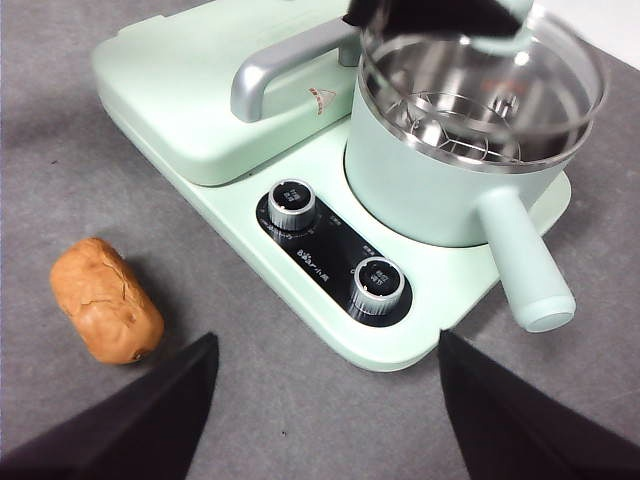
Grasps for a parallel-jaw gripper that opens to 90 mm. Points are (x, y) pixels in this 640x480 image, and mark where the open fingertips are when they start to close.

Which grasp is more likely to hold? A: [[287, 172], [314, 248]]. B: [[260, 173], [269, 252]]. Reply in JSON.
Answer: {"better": "A", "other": "slips"}

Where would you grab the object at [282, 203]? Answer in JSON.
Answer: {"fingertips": [[287, 173], [295, 251]]}

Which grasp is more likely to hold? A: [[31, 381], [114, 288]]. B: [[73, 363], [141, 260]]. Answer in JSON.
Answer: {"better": "B", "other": "finger_hits_object"}

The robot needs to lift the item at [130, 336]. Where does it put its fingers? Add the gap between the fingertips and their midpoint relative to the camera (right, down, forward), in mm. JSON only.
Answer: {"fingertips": [[59, 336], [156, 281]], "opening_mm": 69, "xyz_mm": [-152, 49, 317]}

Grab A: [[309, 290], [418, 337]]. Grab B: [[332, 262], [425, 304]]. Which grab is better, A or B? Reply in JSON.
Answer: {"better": "B", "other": "slips"}

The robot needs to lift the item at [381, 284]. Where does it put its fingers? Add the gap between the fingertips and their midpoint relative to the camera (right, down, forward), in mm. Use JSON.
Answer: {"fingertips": [[337, 273], [413, 307]], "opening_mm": 54, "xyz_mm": [31, 34, 298]}

